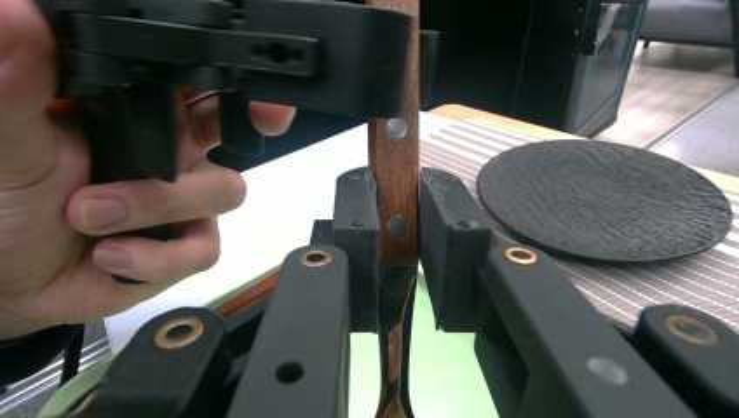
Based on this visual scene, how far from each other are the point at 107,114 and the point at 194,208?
0.04 metres

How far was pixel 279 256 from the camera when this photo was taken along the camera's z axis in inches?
14.06

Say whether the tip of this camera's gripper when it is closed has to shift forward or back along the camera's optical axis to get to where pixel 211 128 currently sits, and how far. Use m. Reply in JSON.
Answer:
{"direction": "forward", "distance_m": 0.049}

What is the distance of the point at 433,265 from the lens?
0.286ft

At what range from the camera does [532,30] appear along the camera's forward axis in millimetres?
1277

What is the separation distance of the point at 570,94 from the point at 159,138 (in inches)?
63.94

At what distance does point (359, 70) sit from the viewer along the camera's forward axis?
8.6cm

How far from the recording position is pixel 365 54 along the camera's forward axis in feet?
0.28

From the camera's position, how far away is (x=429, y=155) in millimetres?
491

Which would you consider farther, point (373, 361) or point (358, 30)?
point (373, 361)

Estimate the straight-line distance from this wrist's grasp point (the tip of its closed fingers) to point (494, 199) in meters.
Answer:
0.28

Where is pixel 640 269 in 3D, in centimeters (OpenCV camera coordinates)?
(21.6, 4.8, 29.9)

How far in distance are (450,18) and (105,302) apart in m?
1.50

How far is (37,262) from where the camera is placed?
13.4 centimetres

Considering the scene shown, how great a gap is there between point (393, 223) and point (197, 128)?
0.354ft

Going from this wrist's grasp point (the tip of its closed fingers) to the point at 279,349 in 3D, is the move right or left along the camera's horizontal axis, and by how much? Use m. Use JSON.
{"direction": "left", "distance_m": 0.021}

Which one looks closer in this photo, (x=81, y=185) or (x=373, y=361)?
(x=81, y=185)

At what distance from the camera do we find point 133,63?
94 mm

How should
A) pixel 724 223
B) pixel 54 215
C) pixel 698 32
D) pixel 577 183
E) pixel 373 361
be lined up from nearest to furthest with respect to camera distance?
pixel 54 215 → pixel 373 361 → pixel 724 223 → pixel 577 183 → pixel 698 32

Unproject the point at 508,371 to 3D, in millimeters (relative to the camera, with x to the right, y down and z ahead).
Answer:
(25, 30, 68)

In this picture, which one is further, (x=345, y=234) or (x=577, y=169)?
(x=577, y=169)

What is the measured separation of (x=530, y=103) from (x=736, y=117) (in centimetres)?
146.8

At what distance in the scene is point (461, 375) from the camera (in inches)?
9.41

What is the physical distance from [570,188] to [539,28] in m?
1.13

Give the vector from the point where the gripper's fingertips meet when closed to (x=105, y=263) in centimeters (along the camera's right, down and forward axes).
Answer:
(-10.4, 1.3, 2.3)

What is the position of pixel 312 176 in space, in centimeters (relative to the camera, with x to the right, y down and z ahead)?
(-7.1, -4.1, 48.1)

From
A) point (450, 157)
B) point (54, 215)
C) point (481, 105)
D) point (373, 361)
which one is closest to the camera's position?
point (54, 215)
